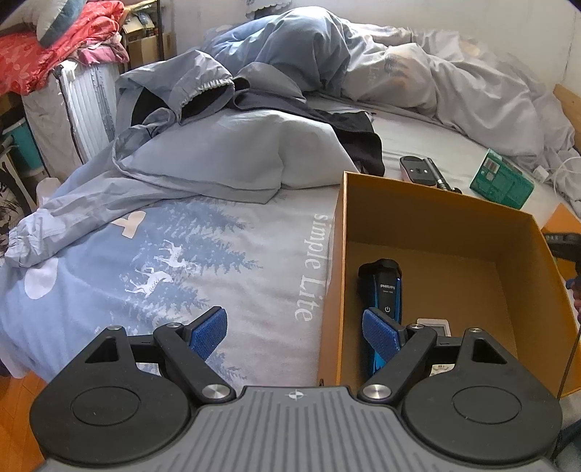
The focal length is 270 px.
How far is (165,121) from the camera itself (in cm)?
43.1

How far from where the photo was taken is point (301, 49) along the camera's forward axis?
23.24 inches

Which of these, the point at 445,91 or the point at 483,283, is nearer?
the point at 483,283

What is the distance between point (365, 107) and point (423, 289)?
2.168 ft

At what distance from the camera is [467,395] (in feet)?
0.172

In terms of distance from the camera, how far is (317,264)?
1.169ft

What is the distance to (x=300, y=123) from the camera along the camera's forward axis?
42.6 centimetres

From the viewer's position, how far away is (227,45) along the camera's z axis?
2.592 ft

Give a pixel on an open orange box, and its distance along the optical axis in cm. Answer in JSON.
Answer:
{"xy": [450, 214], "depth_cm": 31.4}

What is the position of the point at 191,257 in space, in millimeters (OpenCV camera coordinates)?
(-148, 12, 356)

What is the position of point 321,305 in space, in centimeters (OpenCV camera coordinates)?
(2.8, 6.7, 31.8)

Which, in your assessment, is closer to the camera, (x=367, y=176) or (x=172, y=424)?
(x=172, y=424)

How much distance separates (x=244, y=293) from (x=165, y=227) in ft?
0.588

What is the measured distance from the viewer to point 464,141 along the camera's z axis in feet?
2.313

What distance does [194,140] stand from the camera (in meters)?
0.417

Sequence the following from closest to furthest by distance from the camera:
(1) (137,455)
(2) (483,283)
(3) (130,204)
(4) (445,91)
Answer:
(1) (137,455), (2) (483,283), (3) (130,204), (4) (445,91)

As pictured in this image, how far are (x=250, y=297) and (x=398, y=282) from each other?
0.578ft

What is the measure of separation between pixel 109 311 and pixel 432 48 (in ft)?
4.416
